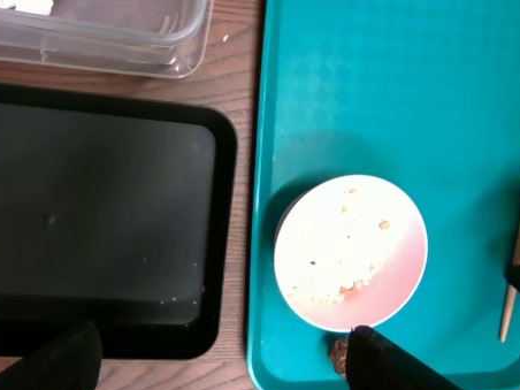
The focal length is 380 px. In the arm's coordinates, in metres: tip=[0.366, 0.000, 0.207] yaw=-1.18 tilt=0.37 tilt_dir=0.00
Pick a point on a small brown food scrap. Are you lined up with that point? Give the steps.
Small brown food scrap: at (337, 350)
Spot straight below the gripper: (186, 219)
Gap right in the picture ≈ 0.130 m
Gap up in the picture ≈ -0.114 m
Picture right, in the arm's axes = (cos(yaw), sin(yaw)) = (cos(-1.18), sin(-1.18)) = (0.381, -0.925)
Picture up, in the arm's axes = (-sin(yaw), cos(yaw)) = (0.925, 0.381)
Move = gap right × picture right + gap up × picture up = 0.130 × (0.381, -0.925) + (-0.114) × (0.925, 0.381) = (-0.056, -0.164) m
Target = tip + move = (0.366, 0.000) + (-0.056, -0.164) = (0.310, -0.164) m
Length of the move = √((-0.056)² + (-0.164)²) = 0.173 m
Lined up (within 0.02 m)? 0.173 ≥ 0.02, so no
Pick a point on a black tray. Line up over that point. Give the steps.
Black tray: at (46, 203)
Spot straight below the gripper: (186, 219)
Gap right in the picture ≈ -0.106 m
Gap up in the picture ≈ 0.013 m
Picture right, in the arm's axes = (cos(yaw), sin(yaw)) = (cos(-1.18), sin(-1.18)) = (0.381, -0.925)
Picture up, in the arm's axes = (-sin(yaw), cos(yaw)) = (0.925, 0.381)
Move = gap right × picture right + gap up × picture up = -0.106 × (0.381, -0.925) + 0.013 × (0.925, 0.381) = (-0.028, 0.103) m
Target = tip + move = (0.366, 0.000) + (-0.028, 0.103) = (0.338, 0.103) m
Length of the move = √((-0.028)² + 0.103²) = 0.107 m
Lined up before moving (within 0.02 m)? 0.107 ≥ 0.02, so no
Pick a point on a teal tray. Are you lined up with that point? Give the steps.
Teal tray: at (404, 81)
Spot straight below the gripper: (186, 219)
Gap right in the picture ≈ 0.182 m
Gap up in the picture ≈ 0.116 m
Picture right, in the arm's axes = (cos(yaw), sin(yaw)) = (cos(-1.18), sin(-1.18)) = (0.381, -0.925)
Picture up, in the arm's axes = (-sin(yaw), cos(yaw)) = (0.925, 0.381)
Move = gap right × picture right + gap up × picture up = 0.182 × (0.381, -0.925) + 0.116 × (0.925, 0.381) = (0.177, -0.124) m
Target = tip + move = (0.366, 0.000) + (0.177, -0.124) = (0.543, -0.124) m
Length of the move = √(0.177² + (-0.124)²) = 0.216 m
Lined up (within 0.02 m)? 0.216 ≥ 0.02, so no
